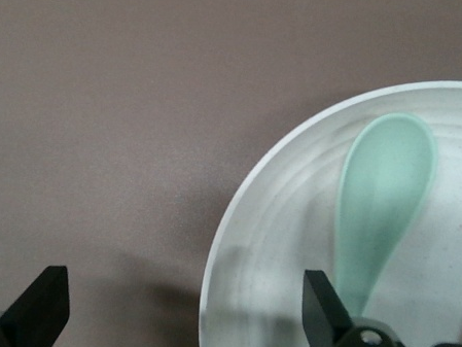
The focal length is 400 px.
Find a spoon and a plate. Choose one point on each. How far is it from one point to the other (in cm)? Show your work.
Spoon: pixel (387, 177), depth: about 18.4 cm
Plate: pixel (275, 234), depth: about 19.1 cm
Offset in the image plane: about 5.8 cm
Depth offset = 19.1 - 18.4 = 0.7 cm
Total distance = sqrt(offset in the image plane^2 + depth offset^2) = sqrt(5.8^2 + 0.7^2) = 5.8 cm
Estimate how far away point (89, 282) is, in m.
0.201
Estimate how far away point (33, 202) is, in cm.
21.4
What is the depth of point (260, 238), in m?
0.192
